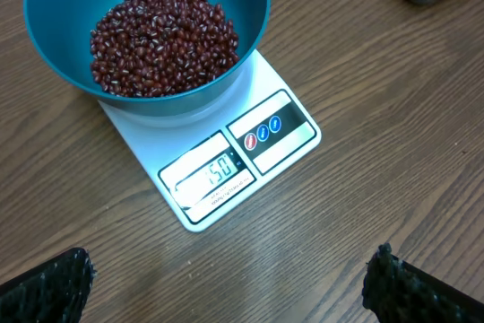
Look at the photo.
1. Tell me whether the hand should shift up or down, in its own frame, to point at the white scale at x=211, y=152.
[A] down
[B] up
[A]
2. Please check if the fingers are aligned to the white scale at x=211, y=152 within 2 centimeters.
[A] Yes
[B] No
[B]
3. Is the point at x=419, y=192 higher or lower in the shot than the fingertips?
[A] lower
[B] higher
[B]
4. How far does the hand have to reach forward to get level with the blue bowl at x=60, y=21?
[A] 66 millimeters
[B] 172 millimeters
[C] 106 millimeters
[B]
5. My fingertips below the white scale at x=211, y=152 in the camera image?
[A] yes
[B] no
[A]
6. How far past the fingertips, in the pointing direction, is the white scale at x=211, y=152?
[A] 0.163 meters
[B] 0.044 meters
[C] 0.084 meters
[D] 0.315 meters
[A]
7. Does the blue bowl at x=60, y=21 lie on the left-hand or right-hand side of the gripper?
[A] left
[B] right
[A]
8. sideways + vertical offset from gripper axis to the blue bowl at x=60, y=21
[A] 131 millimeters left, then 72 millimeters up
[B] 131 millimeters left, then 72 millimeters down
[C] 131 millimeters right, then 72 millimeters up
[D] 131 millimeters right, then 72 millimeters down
[A]
